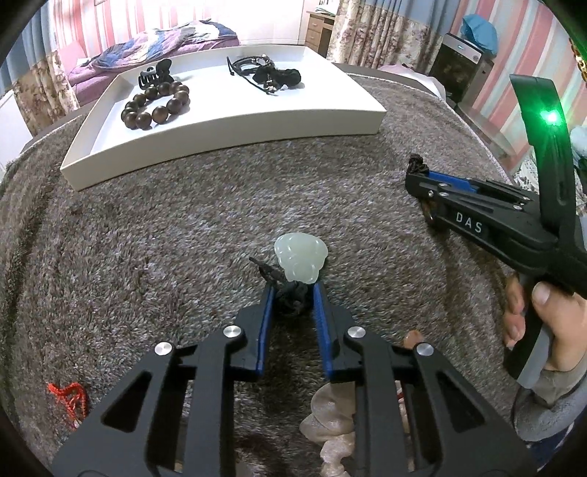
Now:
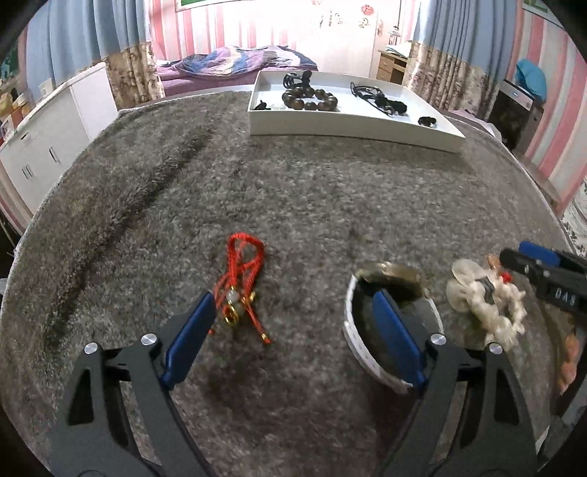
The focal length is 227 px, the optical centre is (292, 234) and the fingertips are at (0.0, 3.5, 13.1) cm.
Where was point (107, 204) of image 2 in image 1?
out of view
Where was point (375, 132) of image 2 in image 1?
[223, 139]
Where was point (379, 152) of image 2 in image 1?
[226, 173]
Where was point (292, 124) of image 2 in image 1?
[106, 167]
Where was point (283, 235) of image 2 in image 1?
[93, 361]
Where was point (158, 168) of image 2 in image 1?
[8, 274]
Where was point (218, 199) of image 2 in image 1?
[47, 310]
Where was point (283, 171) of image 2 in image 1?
[92, 255]
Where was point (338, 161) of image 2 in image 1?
[155, 217]
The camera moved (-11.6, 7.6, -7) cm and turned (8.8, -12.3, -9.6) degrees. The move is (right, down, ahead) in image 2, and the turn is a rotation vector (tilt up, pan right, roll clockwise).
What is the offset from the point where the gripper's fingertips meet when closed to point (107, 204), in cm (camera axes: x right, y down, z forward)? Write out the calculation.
Match in image 1: out of view, so can't triangulate
Estimated depth: about 18.4 cm
Right of the camera: about -20.2 cm
Down from the camera: about -3.2 cm
From the fingertips = (right, down, depth) - fingertips = (-20.2, -3.2, 18.4) - (0.0, 3.5, 13.1) = (-20.2, -6.7, 5.3) cm
Would the fingertips close on that exact spot? no
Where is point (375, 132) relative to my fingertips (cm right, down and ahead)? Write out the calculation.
Match in image 1: (223, 139)
Lens distortion: too large to triangulate
Estimated depth: about 26.5 cm
Right of the camera: about 10.9 cm
Down from the camera: about -13.5 cm
From the fingertips = (right, down, depth) - fingertips = (10.9, -13.5, 26.5) - (0.0, 3.5, 13.1) = (10.9, -17.0, 13.4) cm
Would the fingertips close on that exact spot? no
